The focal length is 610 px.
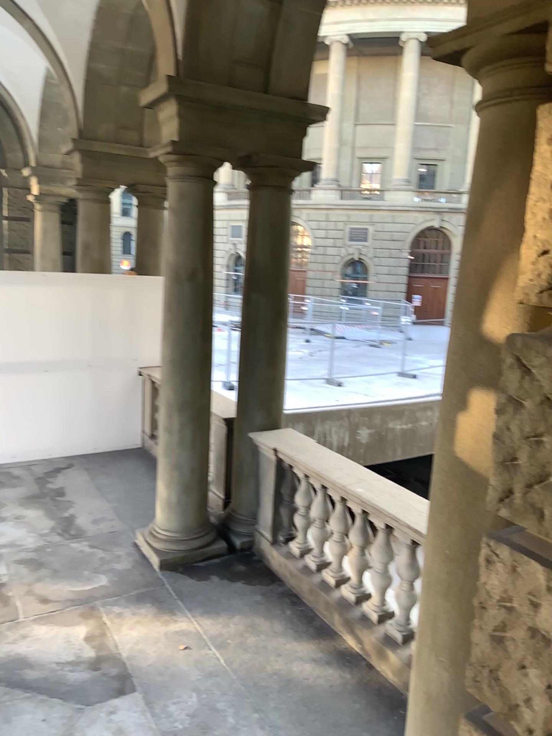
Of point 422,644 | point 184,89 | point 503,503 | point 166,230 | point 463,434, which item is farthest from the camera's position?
point 166,230

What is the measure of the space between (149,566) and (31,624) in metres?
0.96

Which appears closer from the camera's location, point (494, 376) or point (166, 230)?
point (494, 376)

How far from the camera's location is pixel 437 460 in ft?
7.06

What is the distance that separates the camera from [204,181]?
4.42 m

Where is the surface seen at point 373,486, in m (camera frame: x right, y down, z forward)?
(0.62, 0.79, 3.82)

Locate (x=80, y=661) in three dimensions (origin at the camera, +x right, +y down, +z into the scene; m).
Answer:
(-1.13, 1.75, 3.55)

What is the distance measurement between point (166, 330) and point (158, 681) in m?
2.32

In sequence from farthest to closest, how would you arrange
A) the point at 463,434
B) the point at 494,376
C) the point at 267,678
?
the point at 267,678
the point at 463,434
the point at 494,376

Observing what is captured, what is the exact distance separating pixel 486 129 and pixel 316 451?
2856 mm

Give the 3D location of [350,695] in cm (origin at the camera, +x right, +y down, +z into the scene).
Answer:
(42, 186, 338)

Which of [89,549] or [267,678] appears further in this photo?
[89,549]

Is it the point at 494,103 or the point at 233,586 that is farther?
the point at 233,586

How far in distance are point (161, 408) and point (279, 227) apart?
5.49ft

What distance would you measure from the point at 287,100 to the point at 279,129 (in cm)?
21

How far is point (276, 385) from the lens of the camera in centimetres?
497

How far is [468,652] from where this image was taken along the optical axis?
1.70 m

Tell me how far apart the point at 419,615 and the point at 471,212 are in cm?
146

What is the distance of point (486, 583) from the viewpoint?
1.55 metres

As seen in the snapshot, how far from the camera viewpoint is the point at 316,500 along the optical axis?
4.32 metres

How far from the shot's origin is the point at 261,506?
489 cm

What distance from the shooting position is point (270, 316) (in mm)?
4883

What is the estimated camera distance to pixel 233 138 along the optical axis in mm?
4426
